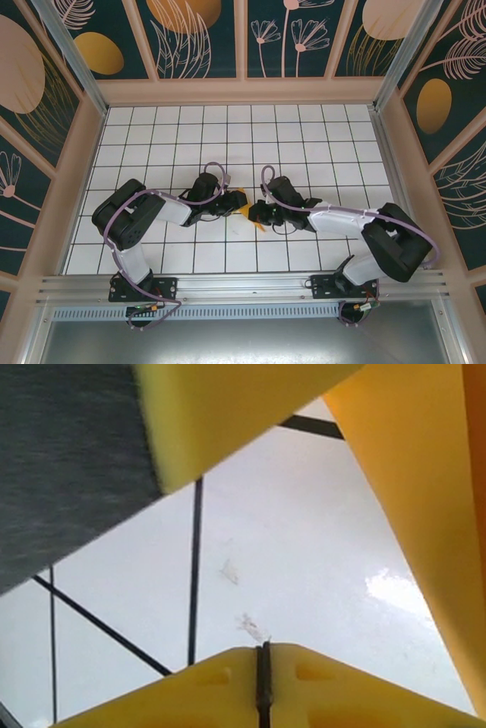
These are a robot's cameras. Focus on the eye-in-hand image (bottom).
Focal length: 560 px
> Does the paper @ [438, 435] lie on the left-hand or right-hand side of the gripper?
right
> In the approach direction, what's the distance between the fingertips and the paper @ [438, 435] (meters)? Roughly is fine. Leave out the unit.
0.04
